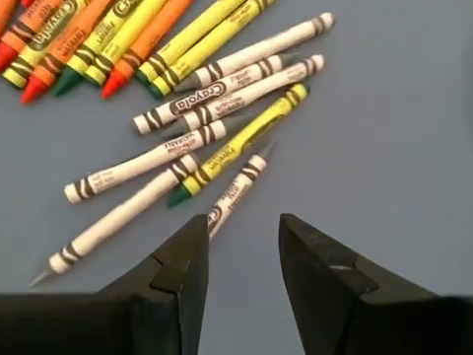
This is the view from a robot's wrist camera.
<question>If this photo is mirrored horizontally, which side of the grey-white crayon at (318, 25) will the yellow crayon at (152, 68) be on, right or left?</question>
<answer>Right</answer>
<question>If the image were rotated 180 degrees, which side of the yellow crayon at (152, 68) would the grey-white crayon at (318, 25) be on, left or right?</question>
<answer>Left</answer>
